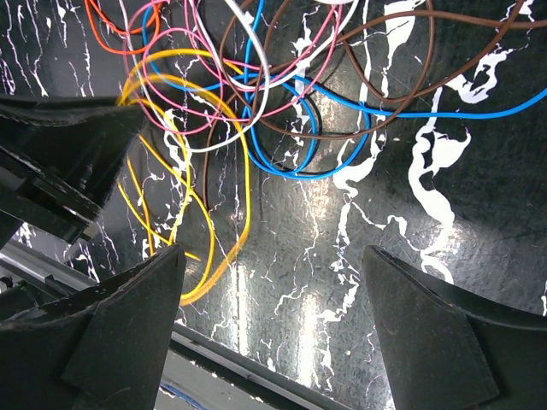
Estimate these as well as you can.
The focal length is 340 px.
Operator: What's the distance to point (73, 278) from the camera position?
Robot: 16.2 inches
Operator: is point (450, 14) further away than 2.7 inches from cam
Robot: yes
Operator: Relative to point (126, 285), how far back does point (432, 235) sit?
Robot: 3.0 inches
